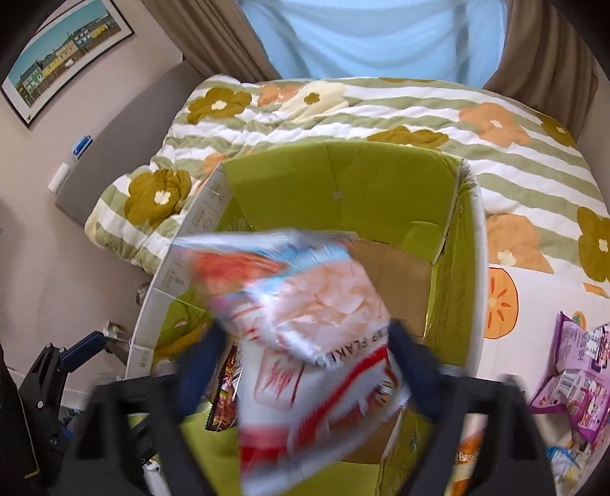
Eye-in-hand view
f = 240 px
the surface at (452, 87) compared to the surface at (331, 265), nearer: the surface at (331, 265)
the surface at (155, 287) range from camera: 0.189m
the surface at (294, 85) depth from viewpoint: 0.885m
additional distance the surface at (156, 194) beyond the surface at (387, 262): 0.443m
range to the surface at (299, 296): 0.092m
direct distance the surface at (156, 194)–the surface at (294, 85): 0.781m
